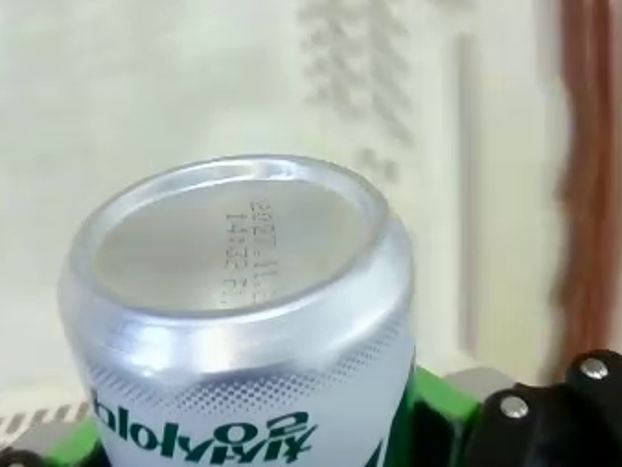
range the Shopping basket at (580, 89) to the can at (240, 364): 0.093m.
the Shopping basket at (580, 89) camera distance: 0.131m.
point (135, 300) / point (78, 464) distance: 0.040m.
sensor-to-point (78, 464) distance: 0.107m.
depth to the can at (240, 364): 0.085m.
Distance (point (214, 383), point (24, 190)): 0.237m.
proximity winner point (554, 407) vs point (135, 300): Point (135, 300).
